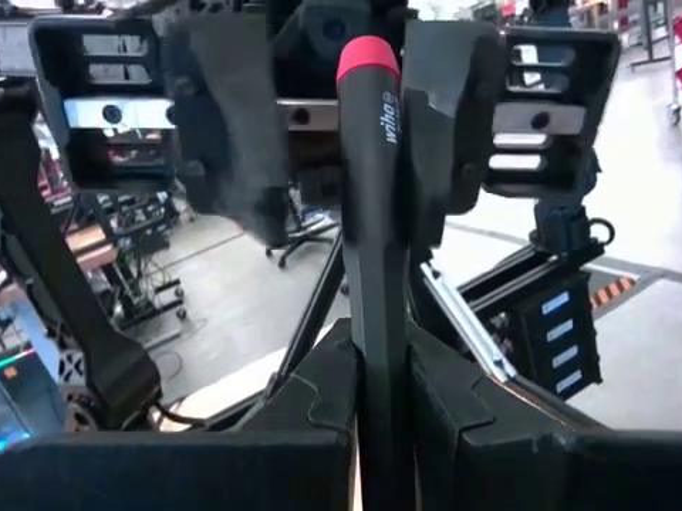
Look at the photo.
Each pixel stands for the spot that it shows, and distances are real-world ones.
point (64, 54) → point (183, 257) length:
4160 millimetres
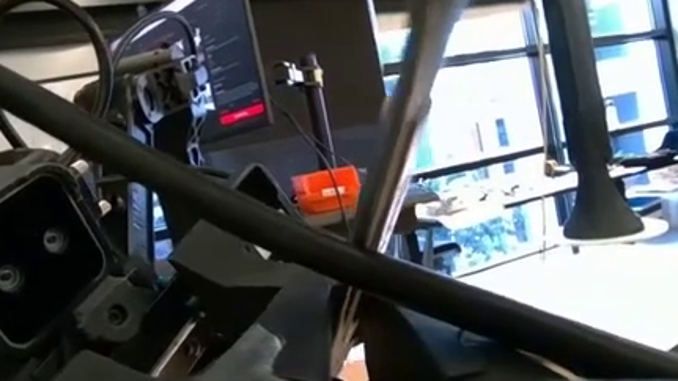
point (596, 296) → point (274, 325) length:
916 millimetres
